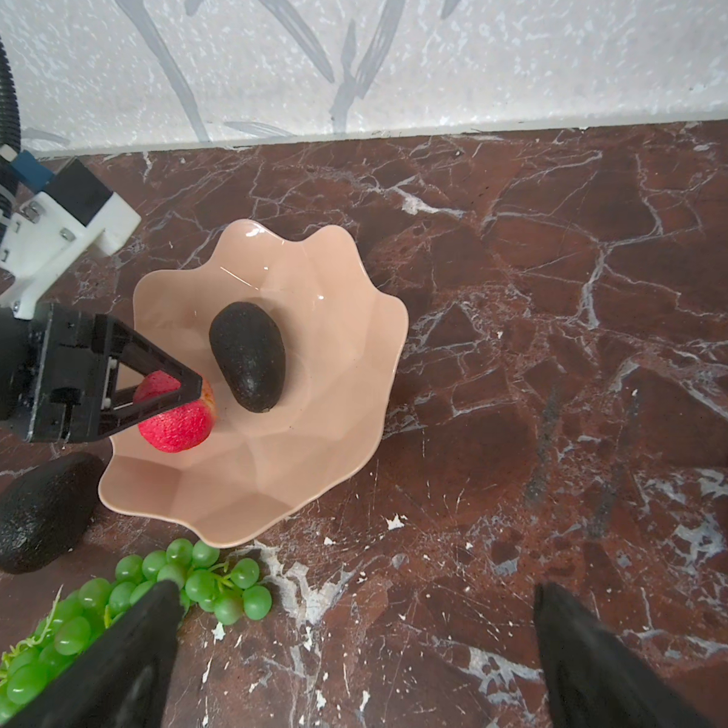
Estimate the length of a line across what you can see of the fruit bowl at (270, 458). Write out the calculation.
Real size ≈ 24.0 cm
Edge pixels: (228, 546), (283, 239)
Size in the image = √((283 − 228)² + (546 − 239)²) = 312 px
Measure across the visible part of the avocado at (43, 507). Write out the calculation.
Real size ≈ 6.5 cm
Edge pixels: (23, 475), (70, 549)
Size in the image = √((70 − 23)² + (549 − 475)²) = 88 px
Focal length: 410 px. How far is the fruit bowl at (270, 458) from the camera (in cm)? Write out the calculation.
Distance = focal length × real size / size in the image = 410 × 24.0 / 312 = 31.5 cm
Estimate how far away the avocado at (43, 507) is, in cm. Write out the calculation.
Distance = focal length × real size / size in the image = 410 × 6.5 / 88 = 30.3 cm
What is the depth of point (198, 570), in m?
0.283
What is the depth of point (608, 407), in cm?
30.0
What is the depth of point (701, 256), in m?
0.335
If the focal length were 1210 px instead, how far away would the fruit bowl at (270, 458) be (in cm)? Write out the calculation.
Distance = focal length × real size / size in the image = 1210 × 24.0 / 312 = 93.1 cm
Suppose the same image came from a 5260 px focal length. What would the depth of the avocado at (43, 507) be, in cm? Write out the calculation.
Distance = focal length × real size / size in the image = 5260 × 6.5 / 88 = 388.5 cm
